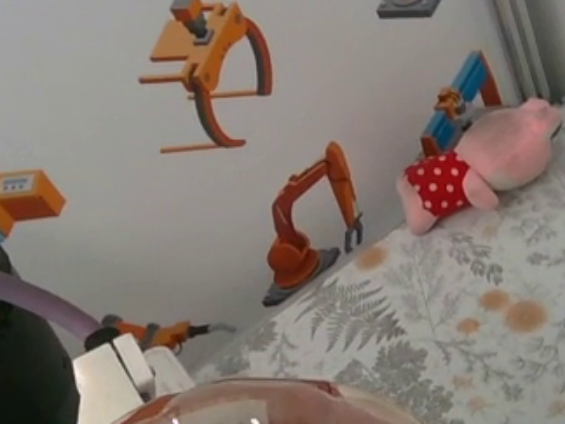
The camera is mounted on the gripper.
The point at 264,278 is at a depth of 35.5 in.
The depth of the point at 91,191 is 30.1 in.
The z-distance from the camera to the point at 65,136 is 28.8 in.
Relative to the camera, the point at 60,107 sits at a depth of 28.3 in.
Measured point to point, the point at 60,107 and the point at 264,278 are 13.4 in apart.
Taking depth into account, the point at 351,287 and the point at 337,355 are 3.9 in apart.
